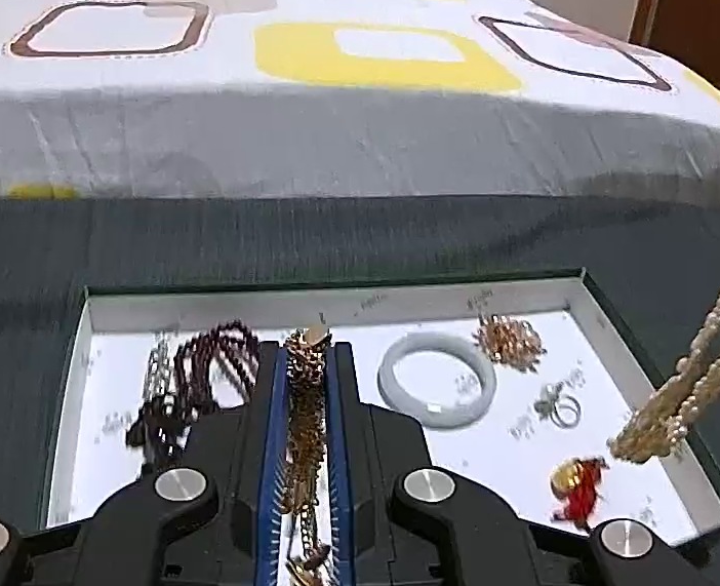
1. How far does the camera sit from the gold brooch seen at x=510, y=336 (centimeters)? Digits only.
39.3
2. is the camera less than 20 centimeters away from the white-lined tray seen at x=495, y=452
Nope.
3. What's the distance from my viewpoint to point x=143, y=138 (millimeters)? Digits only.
505
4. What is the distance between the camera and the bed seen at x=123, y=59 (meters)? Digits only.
0.546
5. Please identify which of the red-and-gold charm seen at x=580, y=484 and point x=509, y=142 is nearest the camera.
red-and-gold charm seen at x=580, y=484
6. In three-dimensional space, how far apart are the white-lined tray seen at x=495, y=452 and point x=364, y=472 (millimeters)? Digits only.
264
